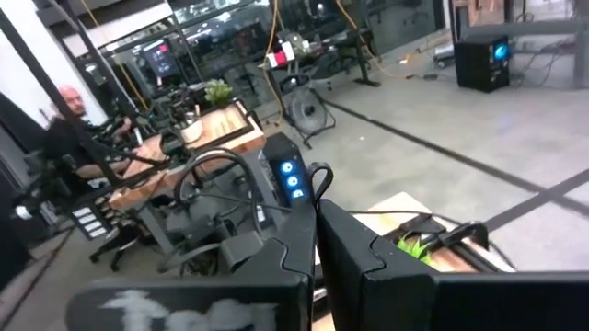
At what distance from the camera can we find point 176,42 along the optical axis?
4.331 meters

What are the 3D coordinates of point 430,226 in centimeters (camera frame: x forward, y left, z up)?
(55.1, -25.4, -11.7)

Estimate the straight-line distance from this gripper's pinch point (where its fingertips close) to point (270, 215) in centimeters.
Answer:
159.5

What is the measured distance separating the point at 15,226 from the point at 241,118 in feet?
9.284

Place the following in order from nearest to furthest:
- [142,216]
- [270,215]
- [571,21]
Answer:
[142,216]
[270,215]
[571,21]

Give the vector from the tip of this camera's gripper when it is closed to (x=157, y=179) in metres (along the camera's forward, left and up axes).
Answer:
(1.276, 0.637, -0.058)

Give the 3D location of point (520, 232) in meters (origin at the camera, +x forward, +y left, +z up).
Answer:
(1.457, -1.120, -0.340)

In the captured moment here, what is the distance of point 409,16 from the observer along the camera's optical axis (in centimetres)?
485.6

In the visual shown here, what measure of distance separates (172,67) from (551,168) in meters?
4.504

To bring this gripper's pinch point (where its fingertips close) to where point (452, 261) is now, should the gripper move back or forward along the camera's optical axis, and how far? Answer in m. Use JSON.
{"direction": "forward", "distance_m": 0.389}

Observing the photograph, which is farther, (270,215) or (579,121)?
(579,121)

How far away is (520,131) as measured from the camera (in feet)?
7.140

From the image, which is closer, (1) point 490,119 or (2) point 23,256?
(1) point 490,119

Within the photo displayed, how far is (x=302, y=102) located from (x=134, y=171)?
7.021ft

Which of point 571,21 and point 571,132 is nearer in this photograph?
point 571,132

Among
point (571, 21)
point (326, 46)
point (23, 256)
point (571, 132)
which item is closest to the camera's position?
point (571, 132)

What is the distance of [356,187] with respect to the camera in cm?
226.5

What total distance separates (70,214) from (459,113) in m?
2.975

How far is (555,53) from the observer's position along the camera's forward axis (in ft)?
8.437

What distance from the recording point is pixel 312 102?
11.046 ft

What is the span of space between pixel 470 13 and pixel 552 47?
2.839 ft

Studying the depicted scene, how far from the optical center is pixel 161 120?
140.1 centimetres

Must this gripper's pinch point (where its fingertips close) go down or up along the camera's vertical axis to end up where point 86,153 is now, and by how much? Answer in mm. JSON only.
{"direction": "up", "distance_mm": 72}

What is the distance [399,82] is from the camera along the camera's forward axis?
4.014 metres

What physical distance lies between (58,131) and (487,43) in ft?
10.935

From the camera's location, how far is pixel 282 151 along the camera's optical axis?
2109 mm

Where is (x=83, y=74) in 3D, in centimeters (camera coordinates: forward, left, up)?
(428.1, 302.9, 127.6)
